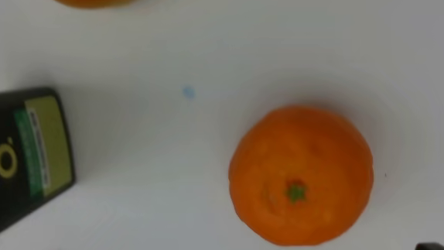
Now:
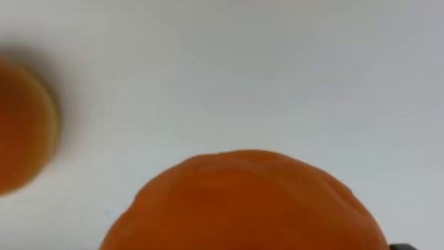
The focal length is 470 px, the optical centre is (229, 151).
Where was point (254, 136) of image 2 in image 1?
[341, 17]
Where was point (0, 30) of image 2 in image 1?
out of view
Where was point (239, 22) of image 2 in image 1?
out of view
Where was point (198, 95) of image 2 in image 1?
out of view
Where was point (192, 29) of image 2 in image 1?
out of view
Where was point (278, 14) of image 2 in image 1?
out of view
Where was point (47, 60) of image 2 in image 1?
out of view
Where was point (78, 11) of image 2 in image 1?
out of view
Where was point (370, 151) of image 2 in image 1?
out of view
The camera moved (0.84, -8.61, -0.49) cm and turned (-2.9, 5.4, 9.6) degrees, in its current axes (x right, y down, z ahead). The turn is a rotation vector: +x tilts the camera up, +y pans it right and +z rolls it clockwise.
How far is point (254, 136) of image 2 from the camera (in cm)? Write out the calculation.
In image 1: (341, 17)
Lens distortion: small
Corrected for the turn = (341, 17) rotated by (2.9, -5.4, -9.6) degrees = (271, -20)
Disparity in y = -20 − 136 = -156 px
Pixels from centre = -20 − 151 = -171 px
Depth = (focal length × move down − pixels from centre × move ahead) / disparity = (470 × (-8.61) − (-171) × (-0.49)) / (-156) = (-4046.7 − 83.79) / (-156) = -4130.49 / (-156) = 26.5 cm
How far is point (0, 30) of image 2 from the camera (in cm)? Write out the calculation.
In image 1: out of view, so can't triangulate
Depth ≈ 24.1 cm
